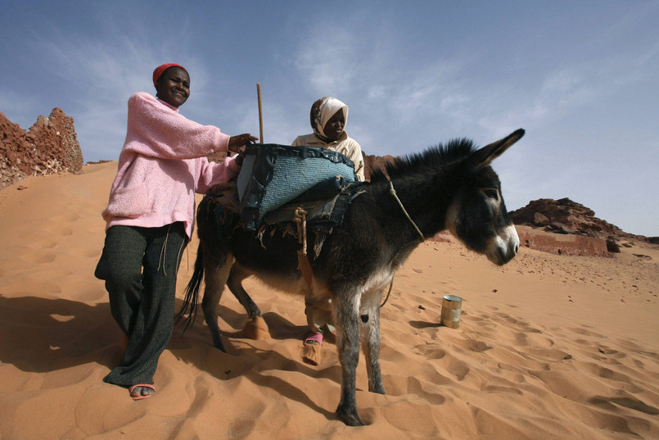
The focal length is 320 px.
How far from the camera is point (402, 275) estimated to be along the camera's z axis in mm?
8422

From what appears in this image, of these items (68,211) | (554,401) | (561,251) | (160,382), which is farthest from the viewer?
(561,251)

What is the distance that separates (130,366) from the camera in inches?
84.7

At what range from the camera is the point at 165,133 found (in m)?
2.16

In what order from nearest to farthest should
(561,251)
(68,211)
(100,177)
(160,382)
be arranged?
(160,382) < (68,211) < (100,177) < (561,251)

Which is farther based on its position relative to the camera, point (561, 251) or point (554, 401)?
point (561, 251)

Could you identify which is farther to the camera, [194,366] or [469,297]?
[469,297]

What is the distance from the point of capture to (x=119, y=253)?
2.06 metres

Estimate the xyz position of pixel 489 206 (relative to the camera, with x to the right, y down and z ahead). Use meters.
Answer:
(1.10, -0.09, 2.23)

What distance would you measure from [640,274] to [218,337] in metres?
18.9

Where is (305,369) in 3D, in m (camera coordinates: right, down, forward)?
(-0.21, 1.33, 2.87)

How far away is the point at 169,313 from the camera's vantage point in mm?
2295

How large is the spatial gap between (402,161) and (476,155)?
0.56m

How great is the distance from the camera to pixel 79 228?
6031mm

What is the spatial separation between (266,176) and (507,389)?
2.68 metres

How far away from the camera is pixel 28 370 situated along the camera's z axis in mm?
2217

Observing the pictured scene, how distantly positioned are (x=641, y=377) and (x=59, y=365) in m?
5.38

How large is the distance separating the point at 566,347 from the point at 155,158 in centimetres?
521

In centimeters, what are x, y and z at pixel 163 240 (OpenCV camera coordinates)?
(-118, 15, 229)

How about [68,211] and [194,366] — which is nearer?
[194,366]

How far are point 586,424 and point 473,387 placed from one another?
76 cm

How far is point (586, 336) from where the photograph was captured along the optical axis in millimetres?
5164

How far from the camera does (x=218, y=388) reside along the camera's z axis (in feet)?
7.39
